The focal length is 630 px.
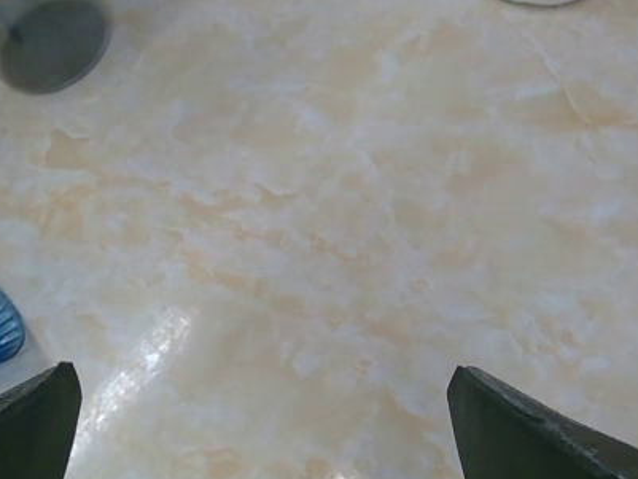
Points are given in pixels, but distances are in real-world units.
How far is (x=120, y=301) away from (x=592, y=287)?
25.6cm

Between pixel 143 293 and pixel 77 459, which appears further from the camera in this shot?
pixel 143 293

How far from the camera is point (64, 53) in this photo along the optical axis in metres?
0.419

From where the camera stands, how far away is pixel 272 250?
355mm

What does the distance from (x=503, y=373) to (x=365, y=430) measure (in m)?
0.074

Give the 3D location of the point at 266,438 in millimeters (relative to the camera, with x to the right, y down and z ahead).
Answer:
(-27, 102, 312)

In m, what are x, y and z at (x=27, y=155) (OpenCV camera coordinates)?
(-0.194, -0.056, 0.410)

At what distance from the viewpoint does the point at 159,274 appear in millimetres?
359

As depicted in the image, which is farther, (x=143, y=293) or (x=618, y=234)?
(x=143, y=293)

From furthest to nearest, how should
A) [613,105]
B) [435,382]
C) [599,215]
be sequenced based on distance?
[613,105], [599,215], [435,382]

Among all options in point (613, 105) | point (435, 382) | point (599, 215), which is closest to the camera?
point (435, 382)

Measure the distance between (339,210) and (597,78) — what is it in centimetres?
16.4

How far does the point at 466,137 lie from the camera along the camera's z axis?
368 millimetres

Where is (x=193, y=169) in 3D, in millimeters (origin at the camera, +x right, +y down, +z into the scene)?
(-78, -43, 385)

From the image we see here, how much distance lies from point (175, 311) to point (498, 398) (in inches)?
10.06

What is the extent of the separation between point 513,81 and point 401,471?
231 millimetres

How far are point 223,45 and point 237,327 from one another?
196 millimetres

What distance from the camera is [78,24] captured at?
0.423 meters

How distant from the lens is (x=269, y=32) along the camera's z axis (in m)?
0.421

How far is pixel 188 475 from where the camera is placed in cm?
30.9

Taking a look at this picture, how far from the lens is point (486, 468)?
0.411 ft

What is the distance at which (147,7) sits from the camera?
448 millimetres

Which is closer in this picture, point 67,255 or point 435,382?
point 435,382
